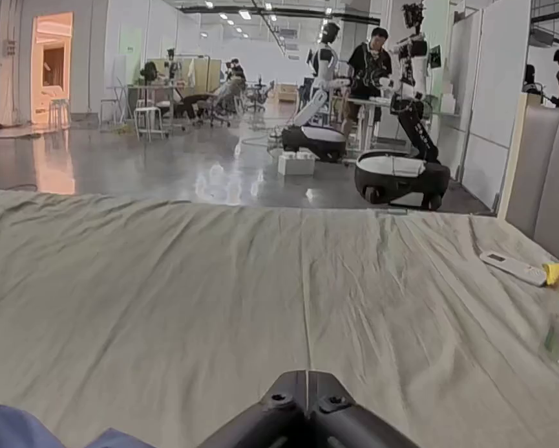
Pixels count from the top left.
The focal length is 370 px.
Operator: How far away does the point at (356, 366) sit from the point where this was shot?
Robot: 417 mm
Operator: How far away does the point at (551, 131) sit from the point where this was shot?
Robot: 725 mm
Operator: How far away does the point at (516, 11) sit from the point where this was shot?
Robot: 2015 mm
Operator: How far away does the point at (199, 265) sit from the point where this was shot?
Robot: 644 mm
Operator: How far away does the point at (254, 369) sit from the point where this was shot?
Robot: 409 mm
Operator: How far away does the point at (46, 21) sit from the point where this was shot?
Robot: 5749 mm
